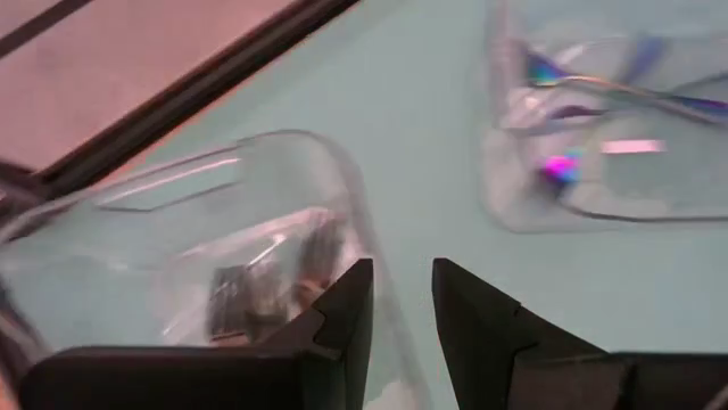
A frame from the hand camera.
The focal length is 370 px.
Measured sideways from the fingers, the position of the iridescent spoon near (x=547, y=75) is 0.126 meters to the right.
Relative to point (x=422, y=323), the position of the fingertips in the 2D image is higher.
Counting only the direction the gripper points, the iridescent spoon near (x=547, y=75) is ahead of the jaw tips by 0.198 meters.
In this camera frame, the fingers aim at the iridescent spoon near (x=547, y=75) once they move up.
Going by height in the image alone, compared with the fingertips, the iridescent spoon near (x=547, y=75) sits higher.
